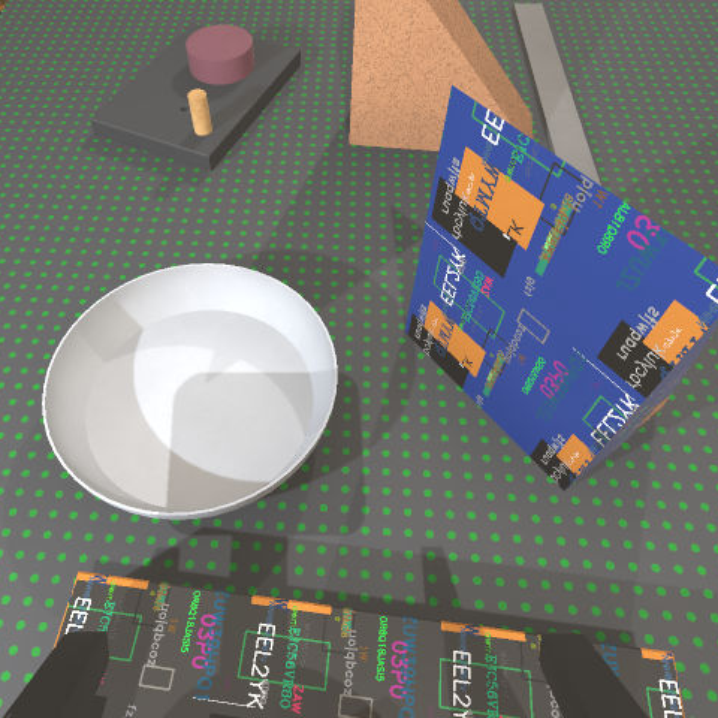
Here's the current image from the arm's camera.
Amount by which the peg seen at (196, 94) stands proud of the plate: 2.3 centimetres
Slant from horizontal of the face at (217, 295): 59°
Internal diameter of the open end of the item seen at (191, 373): 11.6 centimetres
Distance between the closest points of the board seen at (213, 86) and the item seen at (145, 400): 9.3 centimetres
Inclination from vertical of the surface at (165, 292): 23°
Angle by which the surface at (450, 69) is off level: 90°
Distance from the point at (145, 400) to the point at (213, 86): 21.8 centimetres
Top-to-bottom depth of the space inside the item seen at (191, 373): 2.2 centimetres
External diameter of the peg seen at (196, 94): 1.0 centimetres
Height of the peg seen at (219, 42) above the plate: 1.5 centimetres
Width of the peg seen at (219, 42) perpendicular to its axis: 4.1 centimetres
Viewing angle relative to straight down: 34°
